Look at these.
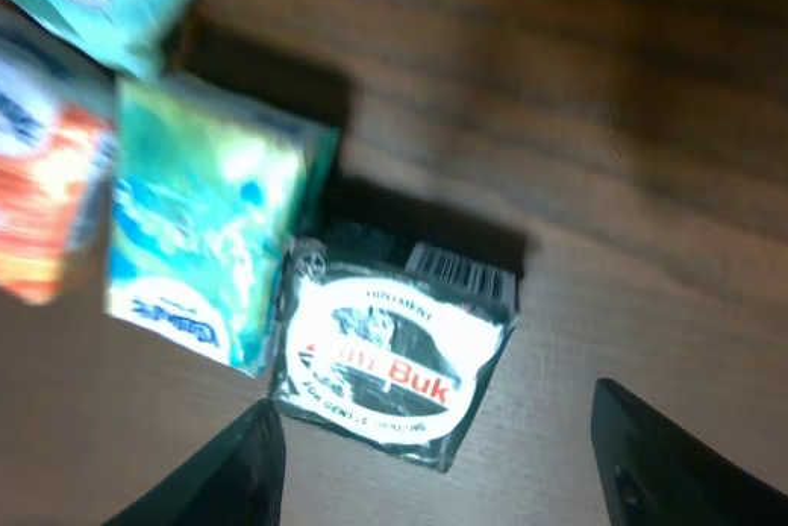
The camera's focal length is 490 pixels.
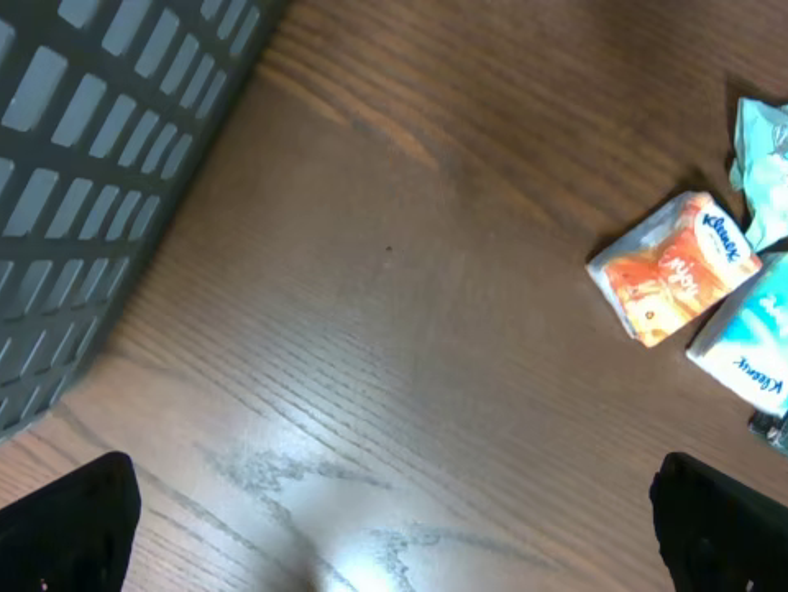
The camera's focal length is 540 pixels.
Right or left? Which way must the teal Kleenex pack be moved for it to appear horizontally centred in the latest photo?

Left

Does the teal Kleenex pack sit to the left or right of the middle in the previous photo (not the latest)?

Left

